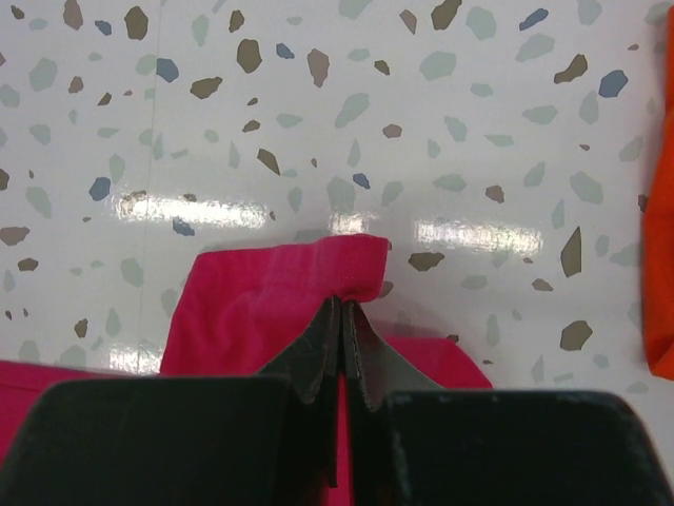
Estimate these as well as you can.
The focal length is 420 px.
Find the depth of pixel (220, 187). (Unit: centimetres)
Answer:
24 cm
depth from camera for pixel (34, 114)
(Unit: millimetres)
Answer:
249 mm
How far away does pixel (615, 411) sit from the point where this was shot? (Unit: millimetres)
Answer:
32 mm
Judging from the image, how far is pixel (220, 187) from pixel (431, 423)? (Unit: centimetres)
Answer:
23 cm
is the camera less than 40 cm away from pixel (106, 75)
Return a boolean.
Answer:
True
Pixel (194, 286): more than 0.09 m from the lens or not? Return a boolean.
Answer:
True
